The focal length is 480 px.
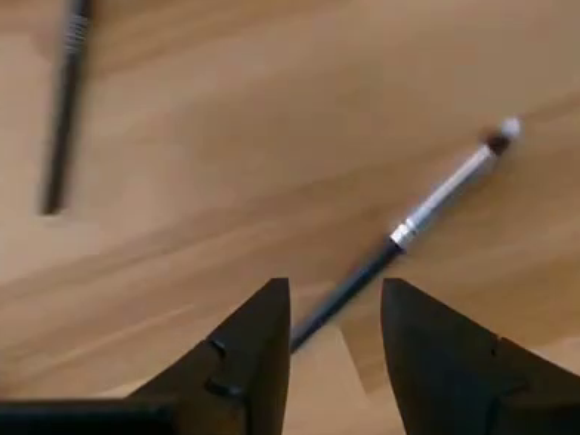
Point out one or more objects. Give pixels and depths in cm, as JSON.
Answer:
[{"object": "thin brush", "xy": [422, 216], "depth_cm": 15.4}]

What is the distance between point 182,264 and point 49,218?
1.89 inches

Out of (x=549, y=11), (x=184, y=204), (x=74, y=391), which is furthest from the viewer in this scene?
(x=74, y=391)

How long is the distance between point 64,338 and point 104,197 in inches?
2.38

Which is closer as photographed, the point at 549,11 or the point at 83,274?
the point at 549,11

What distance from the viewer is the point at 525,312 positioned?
0.162 m

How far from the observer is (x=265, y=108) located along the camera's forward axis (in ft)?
0.481

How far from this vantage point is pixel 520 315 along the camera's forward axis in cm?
16.3

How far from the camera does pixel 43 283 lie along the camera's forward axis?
0.175 meters

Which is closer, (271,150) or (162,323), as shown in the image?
(271,150)

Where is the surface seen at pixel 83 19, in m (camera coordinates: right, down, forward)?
(-0.061, -0.059, 0.142)

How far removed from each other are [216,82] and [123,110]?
3.1 cm

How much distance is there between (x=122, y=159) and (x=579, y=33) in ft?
0.465

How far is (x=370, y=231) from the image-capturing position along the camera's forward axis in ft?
0.515

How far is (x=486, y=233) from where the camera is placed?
154mm

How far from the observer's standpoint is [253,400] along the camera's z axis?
0.062m

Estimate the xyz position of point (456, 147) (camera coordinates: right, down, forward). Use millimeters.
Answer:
(51, -22, 146)

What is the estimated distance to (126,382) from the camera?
0.611ft
